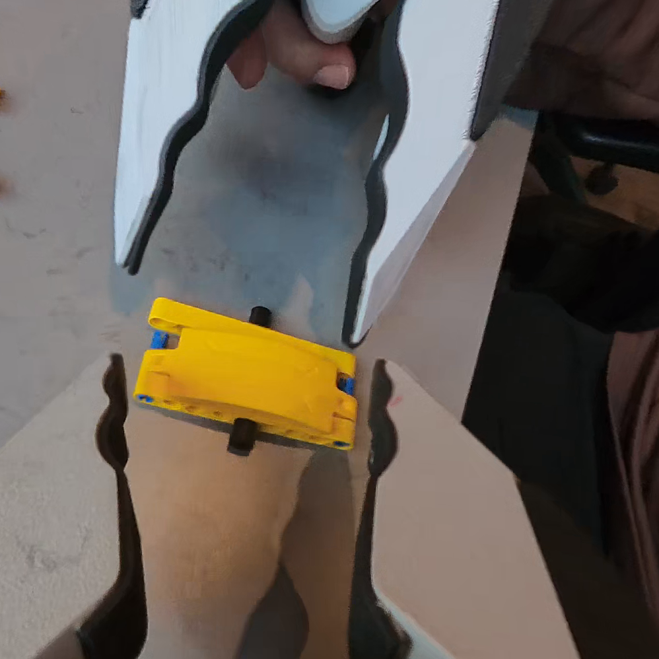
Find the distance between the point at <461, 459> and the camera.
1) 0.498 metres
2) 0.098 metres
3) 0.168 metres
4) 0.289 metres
2
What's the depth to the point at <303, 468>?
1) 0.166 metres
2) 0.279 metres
1
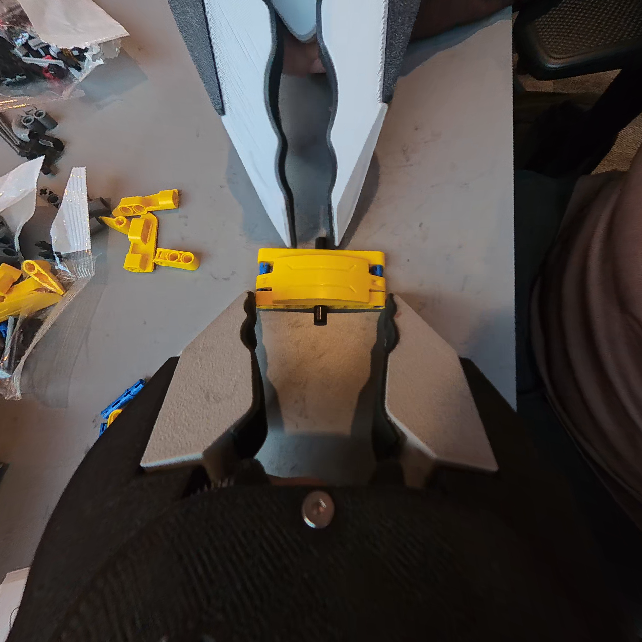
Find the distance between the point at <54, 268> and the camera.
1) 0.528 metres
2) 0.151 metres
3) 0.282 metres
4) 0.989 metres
2
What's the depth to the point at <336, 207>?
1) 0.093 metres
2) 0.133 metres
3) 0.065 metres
2
